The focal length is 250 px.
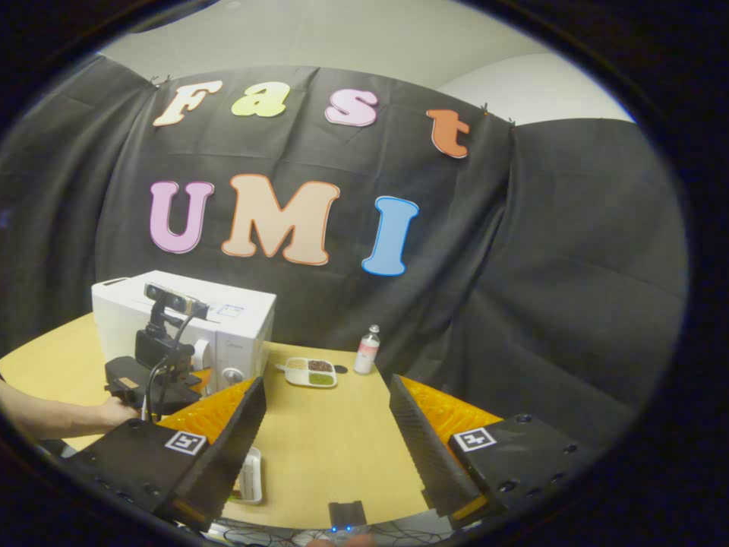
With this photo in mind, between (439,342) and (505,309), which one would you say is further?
(439,342)

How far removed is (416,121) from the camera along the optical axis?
0.750m

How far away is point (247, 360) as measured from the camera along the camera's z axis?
396 mm

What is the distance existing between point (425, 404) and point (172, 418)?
130mm

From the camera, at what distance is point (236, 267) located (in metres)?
0.733

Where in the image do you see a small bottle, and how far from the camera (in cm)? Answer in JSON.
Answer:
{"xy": [367, 350], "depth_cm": 73.3}

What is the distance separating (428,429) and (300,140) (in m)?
0.885

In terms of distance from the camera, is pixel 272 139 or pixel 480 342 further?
pixel 480 342

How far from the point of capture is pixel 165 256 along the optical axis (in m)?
0.661

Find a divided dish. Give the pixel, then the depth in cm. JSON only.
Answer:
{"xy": [313, 371], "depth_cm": 68.6}

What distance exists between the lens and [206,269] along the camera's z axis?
71.2 centimetres

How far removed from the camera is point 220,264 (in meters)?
0.720

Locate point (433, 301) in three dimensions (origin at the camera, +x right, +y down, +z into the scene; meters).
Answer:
(0.271, 0.123, 0.914)

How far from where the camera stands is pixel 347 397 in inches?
23.73

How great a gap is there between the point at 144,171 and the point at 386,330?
3.936 ft

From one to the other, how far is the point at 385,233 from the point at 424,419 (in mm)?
756

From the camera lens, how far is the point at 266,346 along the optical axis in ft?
1.976

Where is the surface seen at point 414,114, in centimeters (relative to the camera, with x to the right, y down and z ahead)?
(23.1, -70.3, 74.3)

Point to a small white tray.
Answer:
[251,475]
